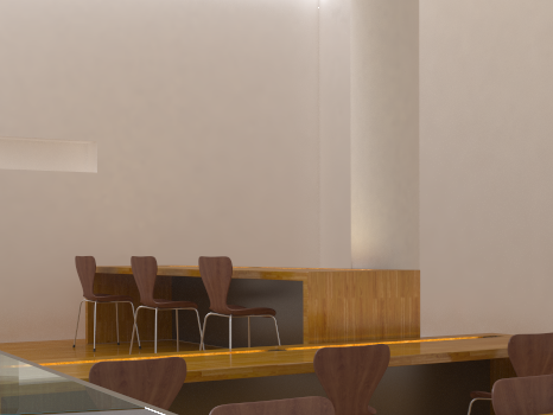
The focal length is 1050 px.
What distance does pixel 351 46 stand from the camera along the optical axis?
260 inches

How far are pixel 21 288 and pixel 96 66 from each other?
76.5 inches

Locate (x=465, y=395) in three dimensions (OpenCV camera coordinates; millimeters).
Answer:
(1092, 1084, 5997)

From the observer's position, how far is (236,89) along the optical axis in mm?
9560

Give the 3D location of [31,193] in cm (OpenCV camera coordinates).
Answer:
(-197, -11, 852)

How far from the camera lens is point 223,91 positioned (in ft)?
31.1

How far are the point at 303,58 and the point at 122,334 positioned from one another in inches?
128

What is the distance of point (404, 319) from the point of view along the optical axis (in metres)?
5.85

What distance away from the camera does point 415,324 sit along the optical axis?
19.3 ft

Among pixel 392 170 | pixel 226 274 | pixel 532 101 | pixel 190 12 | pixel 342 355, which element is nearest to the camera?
pixel 342 355

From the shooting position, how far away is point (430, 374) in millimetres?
5867

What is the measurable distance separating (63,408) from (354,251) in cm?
399

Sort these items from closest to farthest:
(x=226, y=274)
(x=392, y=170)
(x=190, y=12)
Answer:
(x=226, y=274)
(x=392, y=170)
(x=190, y=12)

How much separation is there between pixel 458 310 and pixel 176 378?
185 inches

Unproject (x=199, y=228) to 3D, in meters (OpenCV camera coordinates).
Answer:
(-0.68, 0.19, 9.31)

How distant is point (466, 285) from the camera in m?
8.20

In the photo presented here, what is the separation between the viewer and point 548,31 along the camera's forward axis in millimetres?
7544

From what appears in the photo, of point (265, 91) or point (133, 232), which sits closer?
point (133, 232)

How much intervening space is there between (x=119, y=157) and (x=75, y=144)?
1.28 feet

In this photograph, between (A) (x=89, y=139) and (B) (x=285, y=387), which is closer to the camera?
(B) (x=285, y=387)

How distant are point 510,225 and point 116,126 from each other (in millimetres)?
3384

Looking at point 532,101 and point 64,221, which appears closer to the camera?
point 532,101

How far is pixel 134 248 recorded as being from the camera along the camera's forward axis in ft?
29.4
